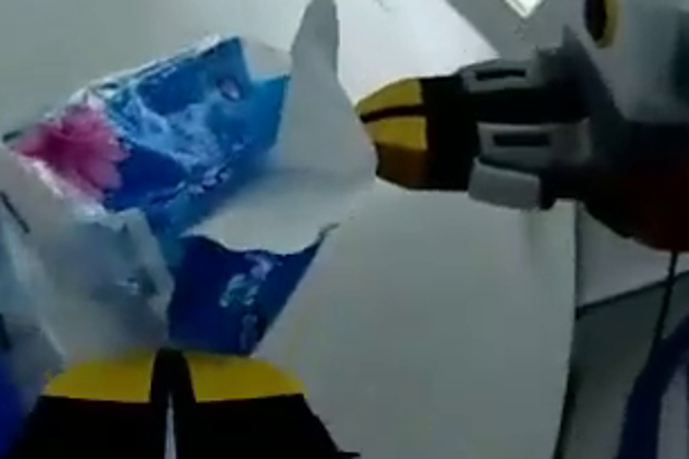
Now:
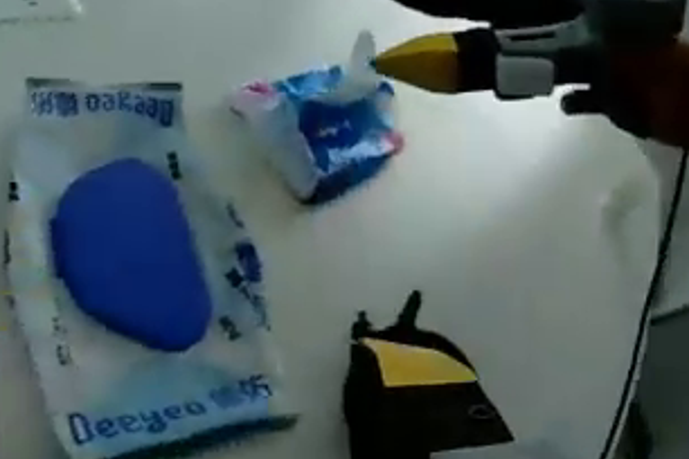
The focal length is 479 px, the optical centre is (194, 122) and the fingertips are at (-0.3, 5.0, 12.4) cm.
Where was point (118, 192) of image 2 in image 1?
out of view
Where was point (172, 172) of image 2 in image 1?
out of view
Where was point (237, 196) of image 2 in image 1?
[86, 352]
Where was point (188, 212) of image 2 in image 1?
[23, 389]
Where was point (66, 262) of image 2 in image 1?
out of view
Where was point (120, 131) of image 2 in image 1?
out of view
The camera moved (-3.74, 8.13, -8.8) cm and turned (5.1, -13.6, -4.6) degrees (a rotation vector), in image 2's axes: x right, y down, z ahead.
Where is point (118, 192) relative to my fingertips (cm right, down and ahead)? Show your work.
Same point in image 1: out of view, so can't triangulate
Depth by eye ≈ 24.7 cm
Right of the camera = (x - centre x) · depth / focal length = (118 - 194) · 24.7 / 479 = -3.9 cm
Down from the camera = (y - centre y) · depth / focal length = (192 - 122) · 24.7 / 479 = 3.6 cm
From the fingertips = (right, down, depth) - fingertips = (-3.9, 3.6, 24.7) - (-0.3, 5.0, 12.4) = (-3.6, -1.4, 12.3) cm
Between the fingers? no
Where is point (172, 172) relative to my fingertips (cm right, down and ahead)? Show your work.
Same point in image 1: out of view, so can't triangulate
Depth by eye ≈ 27.4 cm
Right of the camera = (x - centre x) · depth / focal length = (172 - 194) · 27.4 / 479 = -1.3 cm
Down from the camera = (y - centre y) · depth / focal length = (172 - 122) · 27.4 / 479 = 2.9 cm
From the fingertips = (right, down, depth) - fingertips = (-1.3, 2.9, 27.4) - (-0.3, 5.0, 12.4) = (-1.0, -2.1, 15.0) cm
Between the fingers? no
